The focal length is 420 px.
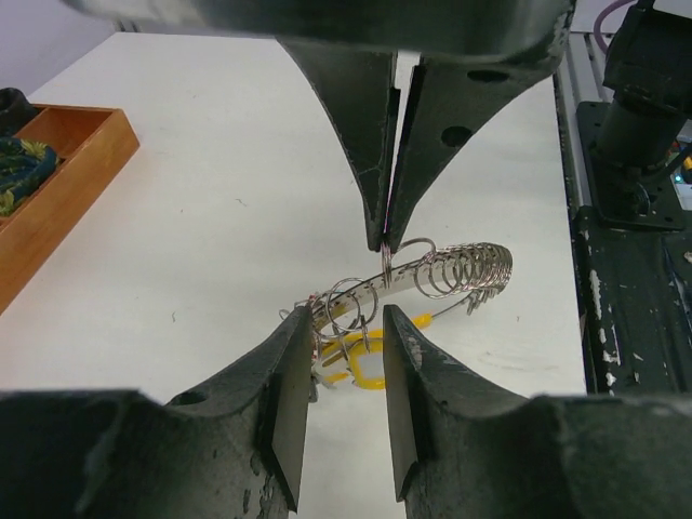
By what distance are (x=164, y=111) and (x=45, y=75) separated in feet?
0.836

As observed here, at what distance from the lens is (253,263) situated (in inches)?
14.36

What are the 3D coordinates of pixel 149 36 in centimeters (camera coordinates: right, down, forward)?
(-33.7, -36.9, 69.2)

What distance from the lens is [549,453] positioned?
0.031 metres

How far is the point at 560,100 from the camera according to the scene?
20.25 inches

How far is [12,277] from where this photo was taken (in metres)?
0.348

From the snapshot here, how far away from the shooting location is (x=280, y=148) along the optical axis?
1.543 ft

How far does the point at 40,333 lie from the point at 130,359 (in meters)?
0.085

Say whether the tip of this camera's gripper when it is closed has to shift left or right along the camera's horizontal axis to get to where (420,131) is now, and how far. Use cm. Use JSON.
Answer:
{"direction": "right", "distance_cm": 2.0}

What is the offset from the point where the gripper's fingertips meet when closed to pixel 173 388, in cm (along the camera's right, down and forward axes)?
(-12.3, 7.2, 14.5)

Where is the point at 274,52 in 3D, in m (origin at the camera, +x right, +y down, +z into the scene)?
(-0.118, -0.310, 0.630)

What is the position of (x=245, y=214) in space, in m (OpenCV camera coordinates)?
(-0.102, -0.042, 0.404)

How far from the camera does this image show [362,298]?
0.568ft

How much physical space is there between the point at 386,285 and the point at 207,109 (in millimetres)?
458

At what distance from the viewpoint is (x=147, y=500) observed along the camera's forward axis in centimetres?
3.6

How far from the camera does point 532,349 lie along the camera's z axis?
0.985 feet

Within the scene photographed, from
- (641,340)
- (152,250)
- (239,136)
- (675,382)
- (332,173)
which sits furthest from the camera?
(239,136)

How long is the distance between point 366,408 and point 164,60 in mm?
608

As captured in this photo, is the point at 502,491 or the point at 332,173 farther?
the point at 332,173

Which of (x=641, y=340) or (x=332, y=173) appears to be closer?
(x=641, y=340)

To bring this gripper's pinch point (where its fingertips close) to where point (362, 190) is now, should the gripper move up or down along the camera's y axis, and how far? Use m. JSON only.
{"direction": "up", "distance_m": 0.041}

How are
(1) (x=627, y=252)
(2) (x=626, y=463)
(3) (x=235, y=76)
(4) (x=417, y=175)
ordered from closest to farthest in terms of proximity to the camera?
(2) (x=626, y=463), (4) (x=417, y=175), (1) (x=627, y=252), (3) (x=235, y=76)

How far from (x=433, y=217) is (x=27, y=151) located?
0.384 metres

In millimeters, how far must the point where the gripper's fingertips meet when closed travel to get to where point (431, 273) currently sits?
49

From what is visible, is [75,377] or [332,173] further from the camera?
[332,173]

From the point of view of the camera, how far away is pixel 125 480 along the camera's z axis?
0.106ft

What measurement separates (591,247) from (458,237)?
110 mm
